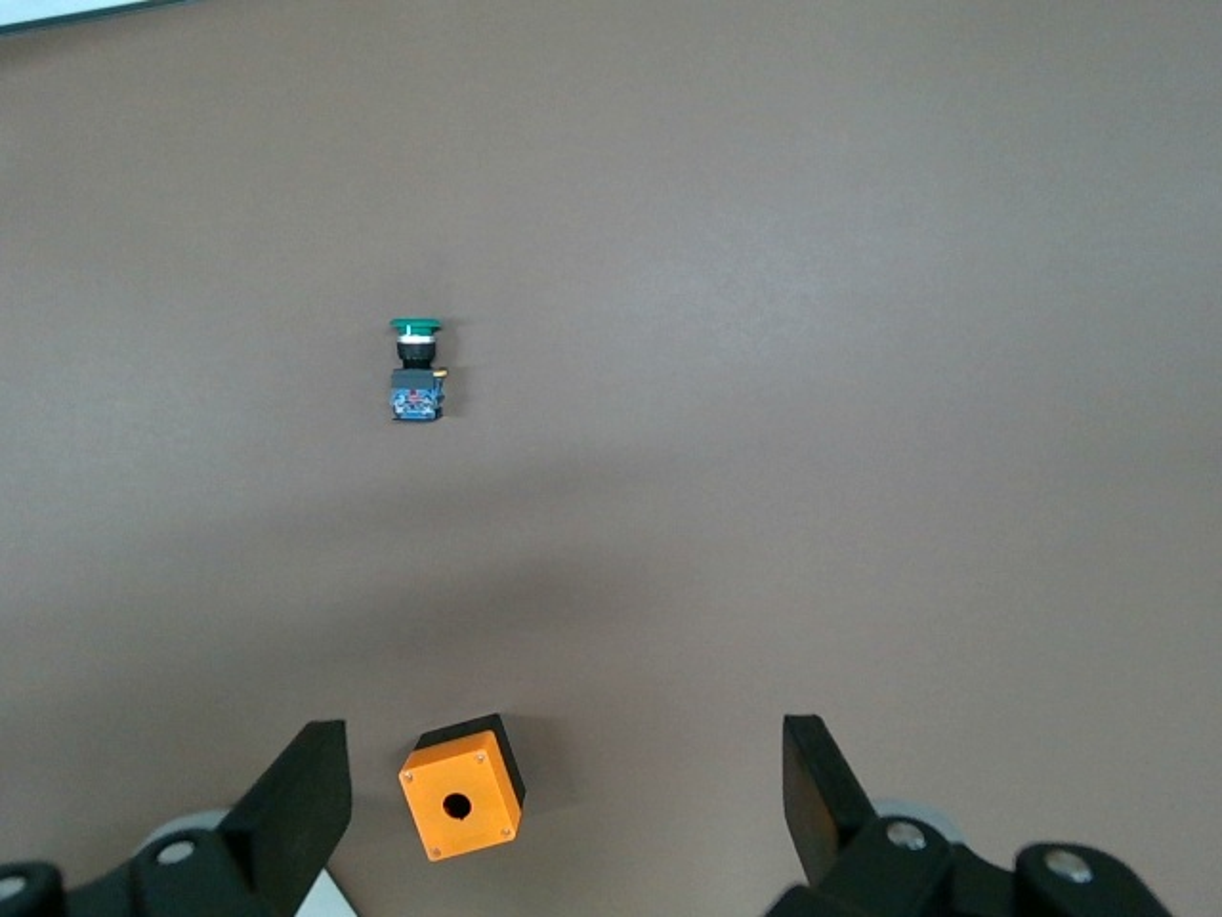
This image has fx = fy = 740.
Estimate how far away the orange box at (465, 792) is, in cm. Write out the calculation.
True size ~ 9.8 cm
Edges: (444, 729), (483, 847)
Apparent size = sqrt((483 - 444)**2 + (847 - 729)**2) = 124 px
Depth = focal length * true size / apparent size = 740 * 9.8 / 124 = 58.5 cm
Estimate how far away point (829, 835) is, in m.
0.116
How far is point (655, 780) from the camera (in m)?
0.637
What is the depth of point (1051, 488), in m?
0.597
